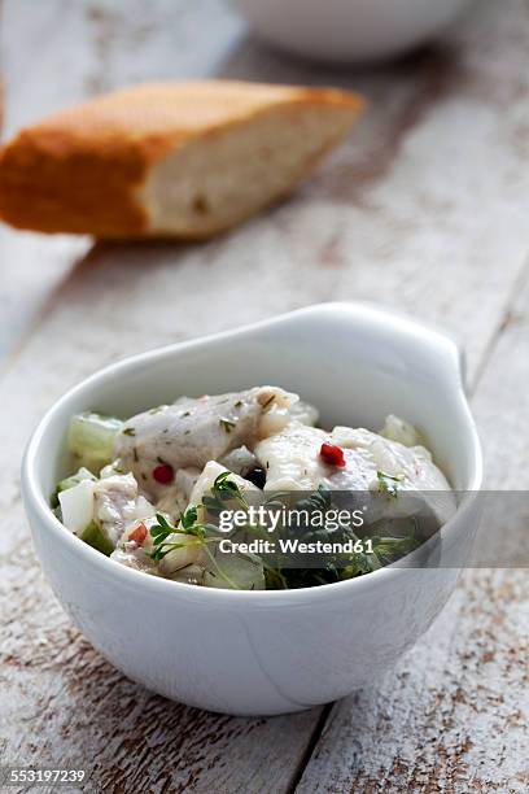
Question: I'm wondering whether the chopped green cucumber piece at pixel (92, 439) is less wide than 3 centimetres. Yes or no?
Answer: Yes.

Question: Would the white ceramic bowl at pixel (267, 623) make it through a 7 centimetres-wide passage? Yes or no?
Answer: No.

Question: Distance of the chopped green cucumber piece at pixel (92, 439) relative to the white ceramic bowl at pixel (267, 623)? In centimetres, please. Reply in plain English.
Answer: My estimate is 8.9 centimetres.

